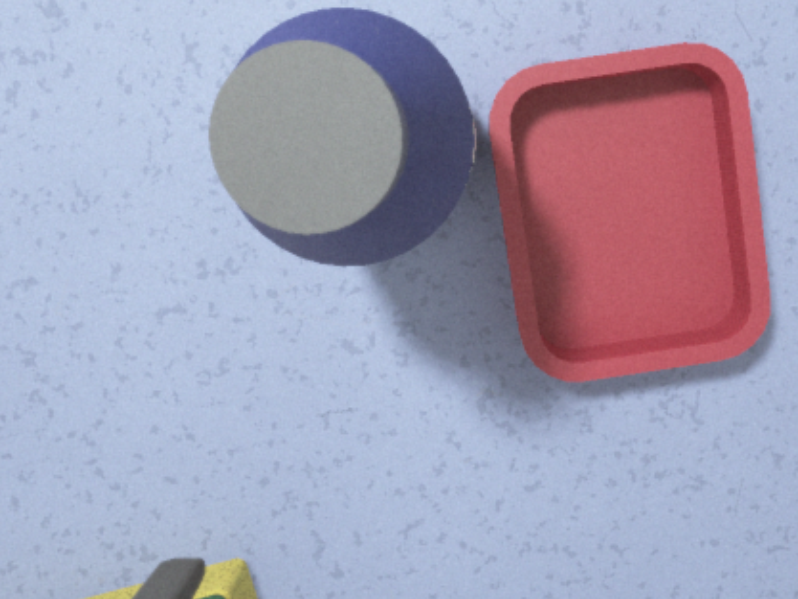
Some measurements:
Query: Given the gripper's current pointing direction, how far ahead of the fingertips is the tray located at column 630, row 211 in millimeters? Answer in JSON.
Result: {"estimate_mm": 136}
Query: So is the bottle located at column 343, row 136 left of the fingers, or right of them? Answer in JSON.
Result: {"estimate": "left"}
Query: From fingertips to the spot at column 29, row 546, what's the distance in millimeters? Answer in JSON.
Result: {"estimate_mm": 218}
Query: Straight-line distance, gripper fingertips to the spot at column 435, row 351 in millimeters? Answer in JSON.
Result: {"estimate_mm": 139}
Query: Tell me the along-axis distance from the gripper's tips to the bottle located at column 343, row 136. (Unit: millimeters) Answer in JSON.
Result: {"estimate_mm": 10}
Query: Compared with the jaws, is the tray located at column 630, row 211 on the left or the right? Answer in JSON.
Result: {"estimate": "right"}
